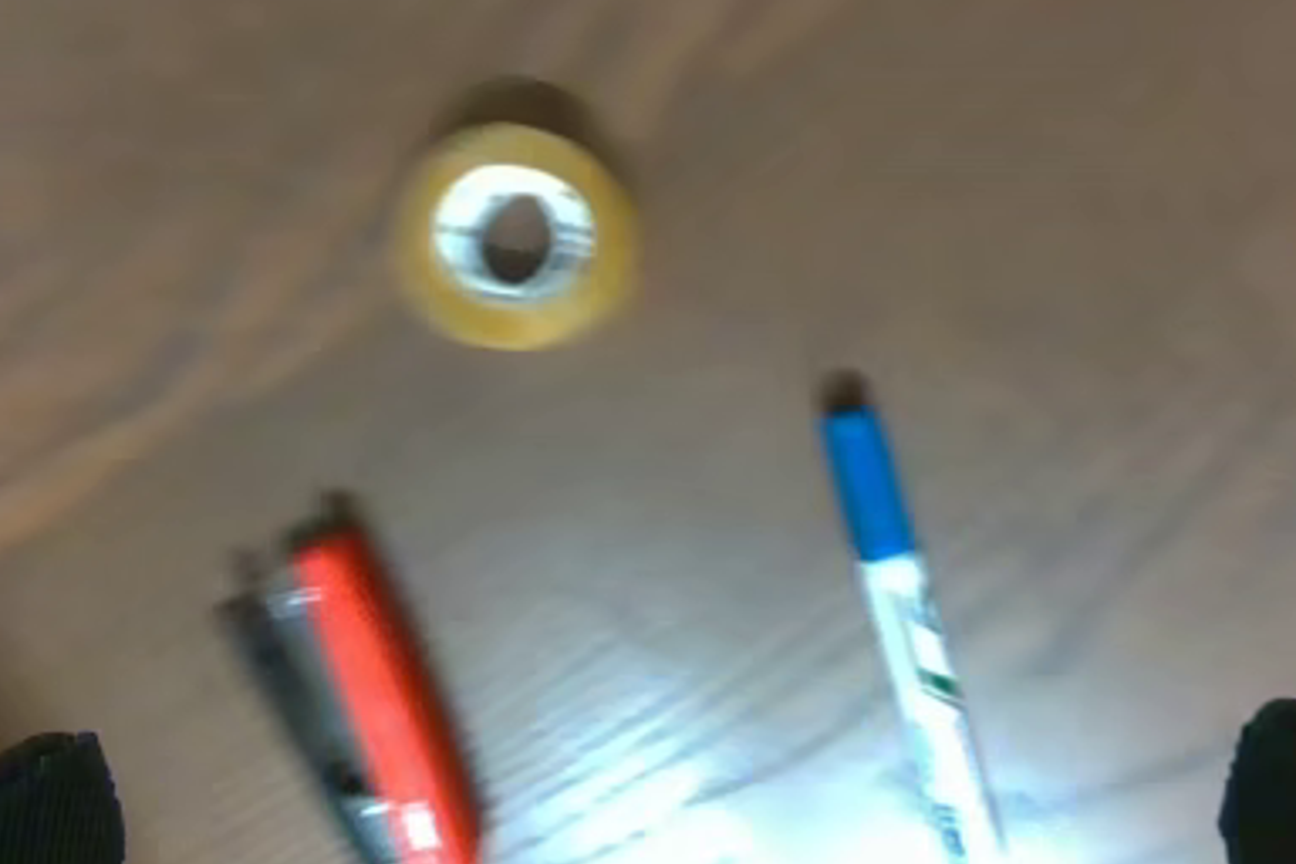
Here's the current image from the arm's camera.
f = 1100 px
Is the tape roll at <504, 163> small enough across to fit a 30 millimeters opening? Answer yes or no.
no
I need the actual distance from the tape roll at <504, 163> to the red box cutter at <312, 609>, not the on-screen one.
127 millimeters
